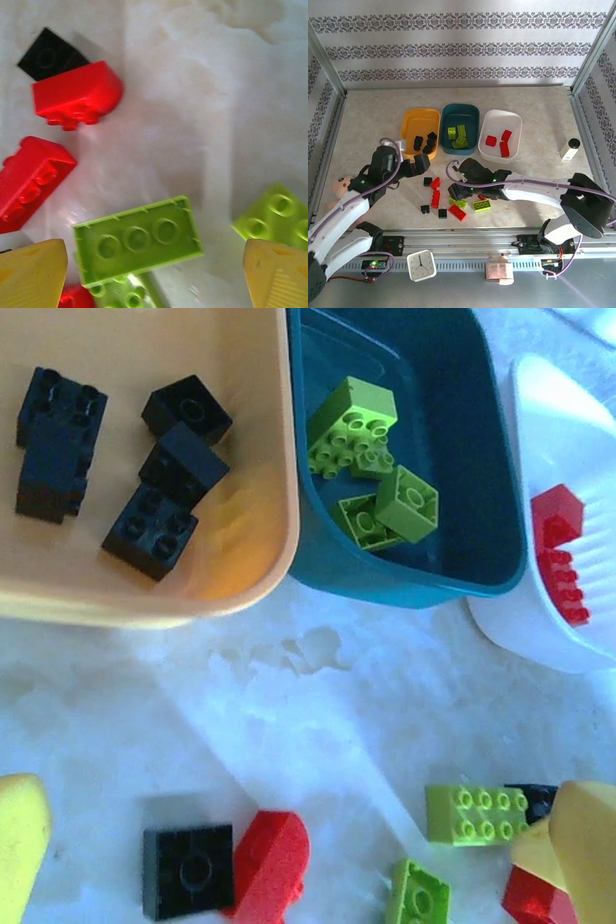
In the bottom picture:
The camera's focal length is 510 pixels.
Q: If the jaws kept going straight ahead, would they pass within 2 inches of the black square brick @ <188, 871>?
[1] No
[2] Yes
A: 1
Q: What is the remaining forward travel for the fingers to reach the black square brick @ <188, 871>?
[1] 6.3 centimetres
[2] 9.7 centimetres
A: 1
